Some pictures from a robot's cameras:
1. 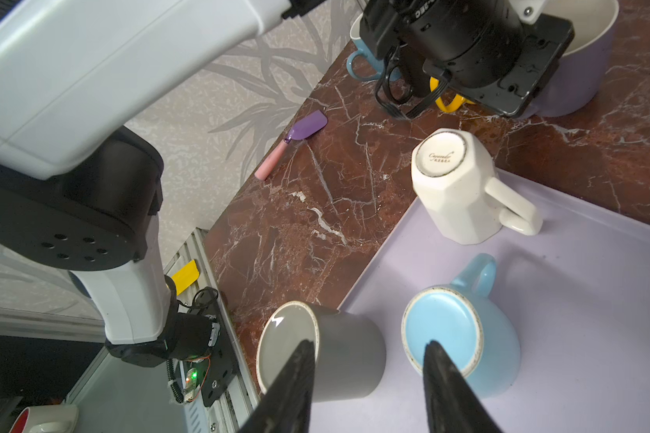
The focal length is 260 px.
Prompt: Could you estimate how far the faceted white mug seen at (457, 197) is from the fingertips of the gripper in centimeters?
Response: 17.0 centimetres

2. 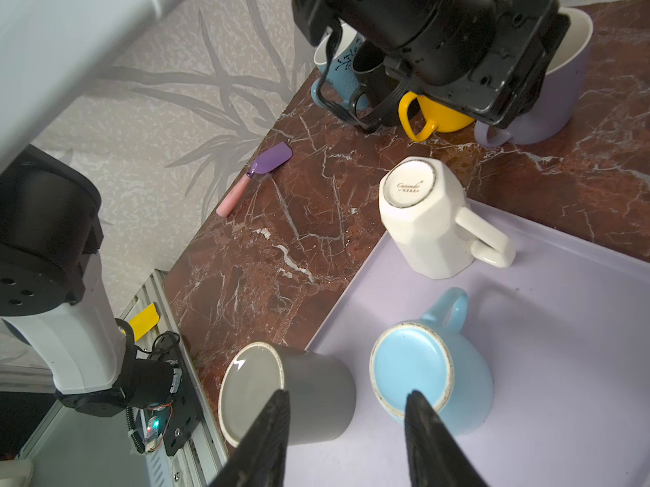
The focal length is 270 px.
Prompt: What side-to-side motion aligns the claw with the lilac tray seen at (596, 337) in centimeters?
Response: right: 20.4 centimetres

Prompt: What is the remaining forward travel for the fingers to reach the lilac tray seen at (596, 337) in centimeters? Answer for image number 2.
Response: 10.0 centimetres

